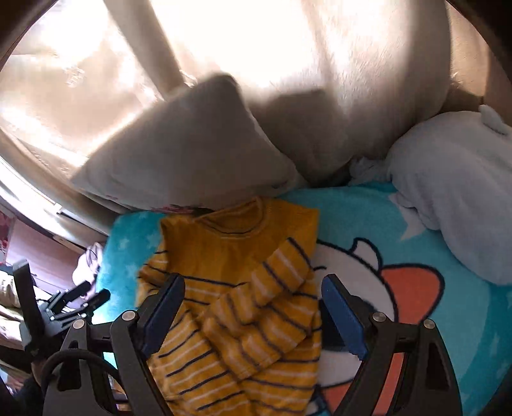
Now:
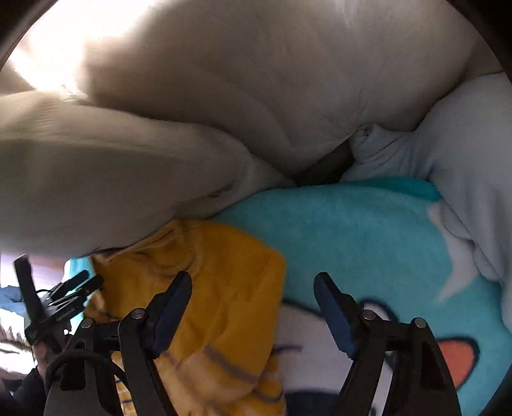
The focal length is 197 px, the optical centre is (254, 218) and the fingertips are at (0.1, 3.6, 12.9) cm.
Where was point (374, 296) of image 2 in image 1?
[361, 236]
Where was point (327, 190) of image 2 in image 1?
[336, 188]
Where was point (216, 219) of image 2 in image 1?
[275, 199]
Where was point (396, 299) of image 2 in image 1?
[374, 238]
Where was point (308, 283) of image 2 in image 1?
[326, 229]
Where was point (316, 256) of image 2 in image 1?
[330, 217]
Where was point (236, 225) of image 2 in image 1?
[289, 200]
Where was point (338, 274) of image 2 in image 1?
[342, 225]
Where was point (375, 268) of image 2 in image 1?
[361, 222]
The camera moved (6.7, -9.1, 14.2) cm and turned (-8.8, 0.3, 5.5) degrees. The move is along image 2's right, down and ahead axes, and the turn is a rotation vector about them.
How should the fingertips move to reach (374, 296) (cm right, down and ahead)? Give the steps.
Same point in image 1: (361, 236)
Lens distortion: too large to triangulate
Depth by eye ~ 12.6 cm
Right of the camera ~ 9.5 cm
Down from the camera ~ 6.2 cm
Offset = (right, down, depth) - fingertips = (9.5, 6.2, 12.6) - (0.1, 3.6, 12.9) = (9.4, 2.6, -0.3) cm
Between the fingers? no
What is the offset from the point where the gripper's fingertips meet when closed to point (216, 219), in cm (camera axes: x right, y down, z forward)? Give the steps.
Same point in image 1: (275, 199)
Lens distortion: small
Corrected for the turn = (275, 199) rotated by (8.8, -0.3, -5.5) degrees = (271, 166)
Shift in x = 271 - 216 = 55 px
Pixels from centre = 271 - 254 = 17 px
Depth = (focal length * move right - pixels from centre * move ahead) / shift = (197 * 6.7 - 17 * 14.2) / 55 = (1319.9 - 241.4) / 55 = 1078.5 / 55 = 19.6 cm
Right of the camera = (x - centre x) * depth / focal length = (216 - 254) * 19.6 / 197 = -3.8 cm
Down from the camera = (y - centre y) * depth / focal length = (219 - 218) * 19.6 / 197 = 0.1 cm
Offset = (right, down, depth) - fingertips = (-3.8, 0.1, 19.6) - (0.1, 3.6, 12.9) = (-3.9, -3.5, 6.7) cm
Between the fingers? no
